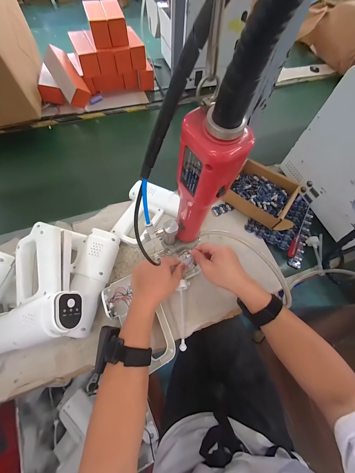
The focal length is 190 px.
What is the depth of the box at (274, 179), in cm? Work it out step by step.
Edge pixels: (229, 190), (293, 226)
Real size parallel to the image plane ≈ 20.1 cm
Apparent size = sqrt((293 - 229)^2 + (226 - 190)^2) = 73 px
Distance = focal length * real size / apparent size = 190 * 20.1 / 73 = 52.3 cm
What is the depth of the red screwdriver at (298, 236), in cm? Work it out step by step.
Edge pixels: (309, 208), (287, 256)
Real size parallel to the image plane ≈ 13.7 cm
Apparent size = sqrt((309 - 287)^2 + (256 - 208)^2) = 53 px
Distance = focal length * real size / apparent size = 190 * 13.7 / 53 = 49.1 cm
